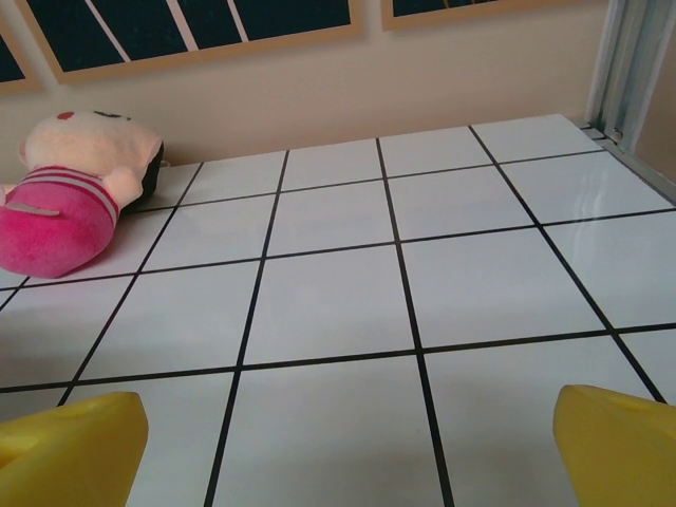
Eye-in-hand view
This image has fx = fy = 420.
how far away is pixel [424, 155] from the camera in this shot
(Unit: inches)
Answer:
16.1
Which one is more in the foreground, pixel [379, 459] or pixel [410, 95]?
Answer:
pixel [379, 459]
How distant is pixel [410, 95] from pixel [414, 446]? (Unit: inches)
Answer:
14.7
How much distance separates the camera from pixel [324, 449]? (Unit: inches)
Answer:
7.4
distance from camera to pixel [225, 333]? (Unit: inches)
Answer:
10.1
What's the 3D distance pixel [225, 333] to pixel [371, 398]? (Unit: inches)
Answer:
4.0
What's the range from the camera to pixel [371, 398]? (Unit: inches)
Answer:
8.1
